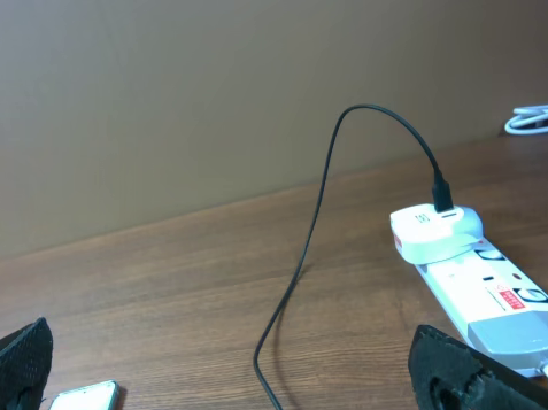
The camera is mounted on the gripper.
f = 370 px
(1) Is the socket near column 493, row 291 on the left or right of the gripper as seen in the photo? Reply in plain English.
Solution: To bring the tool in line with the socket near column 493, row 291, nudge it right.
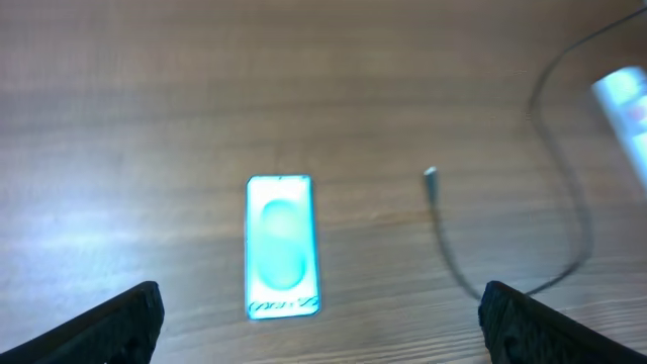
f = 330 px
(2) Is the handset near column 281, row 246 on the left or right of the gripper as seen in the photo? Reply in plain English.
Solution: To bring the tool in line with the handset near column 281, row 246, nudge it left.
